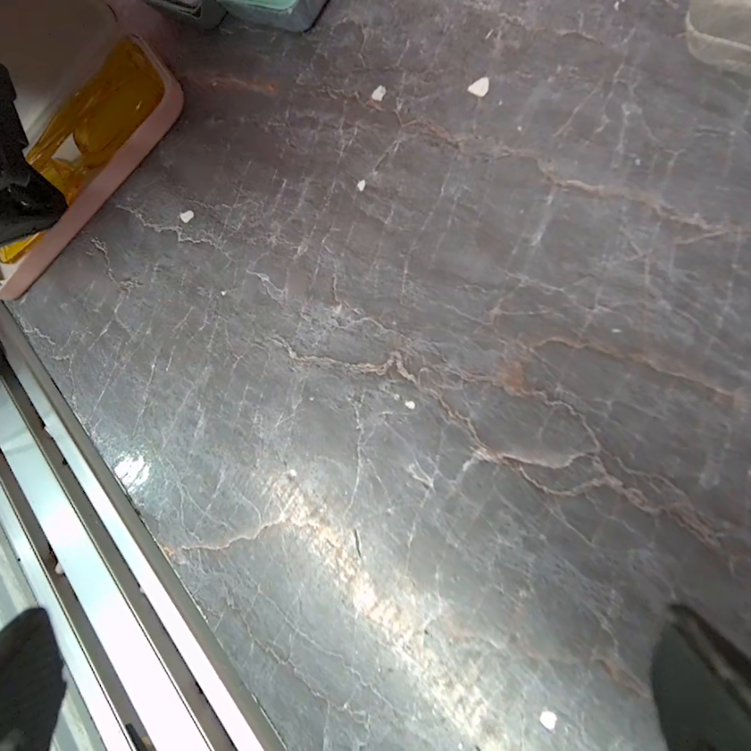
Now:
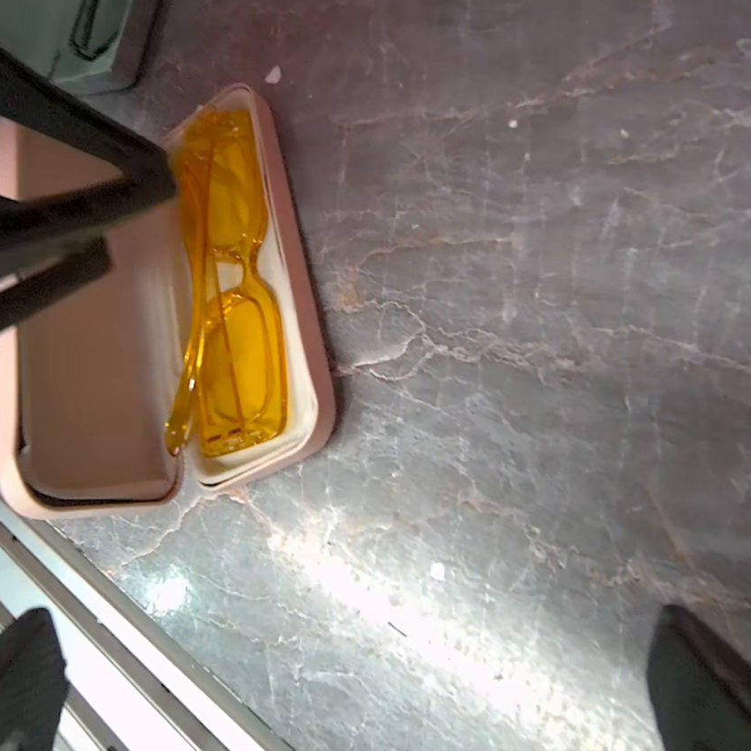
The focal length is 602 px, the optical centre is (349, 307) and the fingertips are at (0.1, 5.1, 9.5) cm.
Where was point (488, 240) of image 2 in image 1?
[704, 385]
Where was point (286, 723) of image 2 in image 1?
out of view
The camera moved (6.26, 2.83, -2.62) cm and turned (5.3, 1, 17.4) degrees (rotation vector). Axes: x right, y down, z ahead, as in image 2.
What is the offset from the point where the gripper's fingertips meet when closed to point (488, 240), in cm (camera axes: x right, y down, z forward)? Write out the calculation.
In image 1: (704, 385)
Lens distortion: small
Corrected for the turn = (704, 385) rotated by (-5.3, -1, -17.4) degrees = (708, 332)
Parallax in x = 708 − 488 = 220 px
Pixels from centre = 708 − 349 = 359 px
Depth = (focal length × move right − pixels from centre × move ahead) / parallax = (602 × 6.26 − 359 × (-2.62)) / 220 = (3768.52 − (-940.58)) / 220 = 4709.1 / 220 = 21.4 cm
Right of the camera ≈ 4.9 cm
Down from the camera ≈ -2.2 cm
Offset = (right, down, depth) − fingertips = (4.9, -2.2, 21.4) − (0.1, 5.1, 9.5) = (4.8, -7.3, 11.9) cm
Would closing now pinch that exact spot? no
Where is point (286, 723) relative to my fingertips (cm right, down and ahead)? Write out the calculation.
In image 1: out of view, so can't triangulate
Depth ≈ 21.6 cm
Right of the camera ≈ -2.3 cm
Down from the camera ≈ 14.0 cm
Offset = (right, down, depth) − fingertips = (-2.3, 14.0, 21.6) − (0.1, 5.1, 9.5) = (-2.4, 8.9, 12.1) cm
Would closing now pinch that exact spot? no
